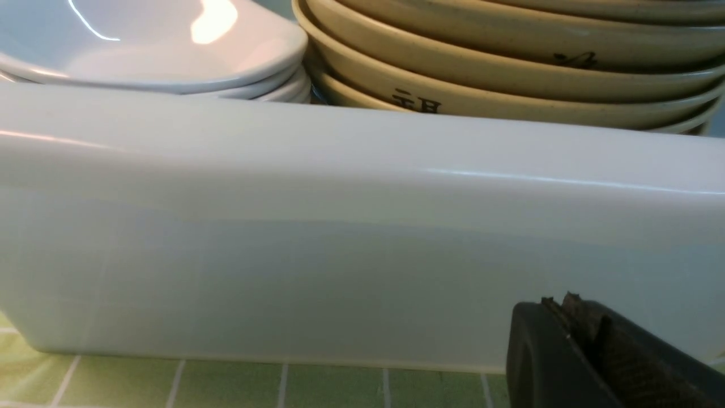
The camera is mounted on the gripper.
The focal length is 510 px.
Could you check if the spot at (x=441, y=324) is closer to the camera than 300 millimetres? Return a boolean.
true
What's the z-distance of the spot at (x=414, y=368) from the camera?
~242 millimetres
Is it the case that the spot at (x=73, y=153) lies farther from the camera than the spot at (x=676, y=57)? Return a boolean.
false
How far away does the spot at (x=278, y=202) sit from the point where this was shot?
~151 millimetres
